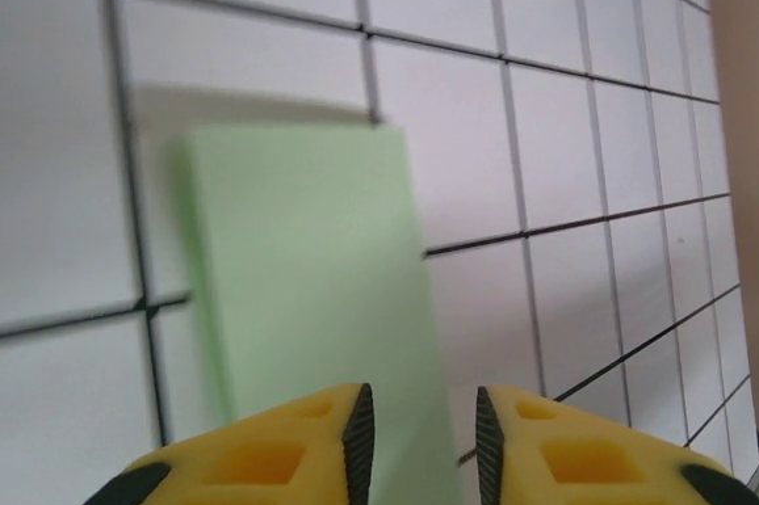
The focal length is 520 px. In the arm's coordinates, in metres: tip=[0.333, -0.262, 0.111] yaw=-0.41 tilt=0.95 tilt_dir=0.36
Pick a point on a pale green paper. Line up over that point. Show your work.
Pale green paper: at (313, 301)
Going straight down, the gripper lands at: (197, 357)
Offset right in the picture ≈ 0.043 m
Offset up in the picture ≈ 0.017 m
Picture right, in the arm's axes = (cos(yaw), sin(yaw)) = (cos(-0.41), sin(-0.41)) = (0.917, -0.399)
Picture up, in the arm's axes = (-sin(yaw), cos(yaw)) = (0.399, 0.917)
Move = offset right × picture right + offset up × picture up = 0.043 × (0.917, -0.399) + 0.017 × (0.399, 0.917) = (0.046, -0.002) m
Goal = tip + move = (0.333, -0.262) + (0.046, -0.002) = (0.379, -0.264) m
Distance to move = √(0.046² + (-0.002)²) = 0.046 m
Lined up before the move (within 0.02 m)? 0.046 ≥ 0.02, so no
